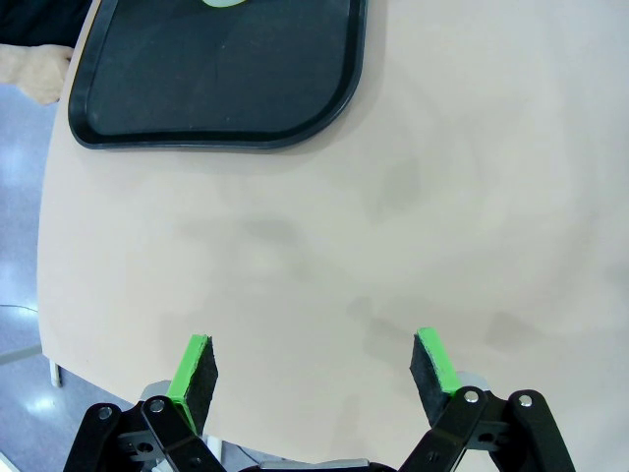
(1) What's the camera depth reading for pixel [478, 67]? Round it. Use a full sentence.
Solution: From the lens, pixel [478, 67] is about 0.20 meters away.
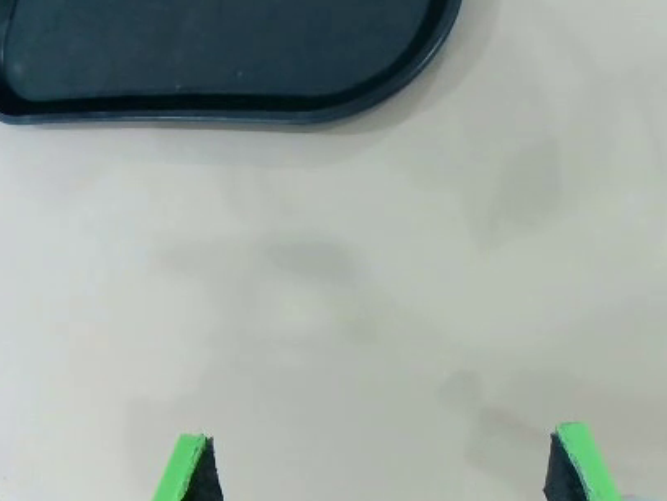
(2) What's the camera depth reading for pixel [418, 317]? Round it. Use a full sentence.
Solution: From the lens, pixel [418, 317] is about 0.22 meters away.
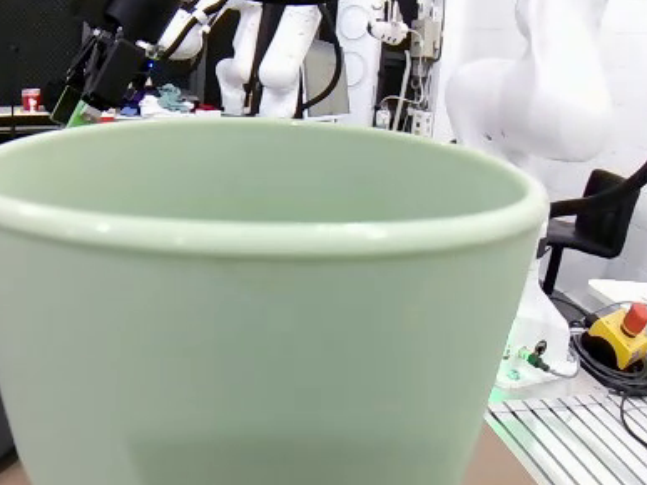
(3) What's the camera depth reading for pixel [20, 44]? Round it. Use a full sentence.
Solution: From the lens, pixel [20, 44] is about 3.91 meters away.
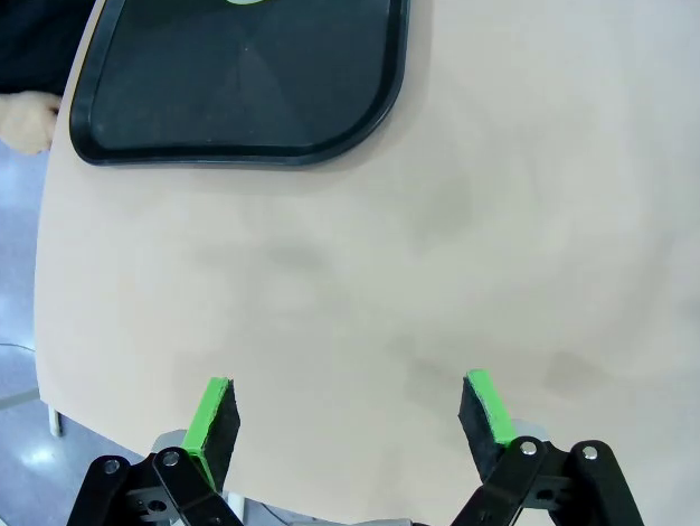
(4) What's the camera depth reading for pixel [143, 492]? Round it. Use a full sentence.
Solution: From the lens, pixel [143, 492] is about 0.08 meters away.
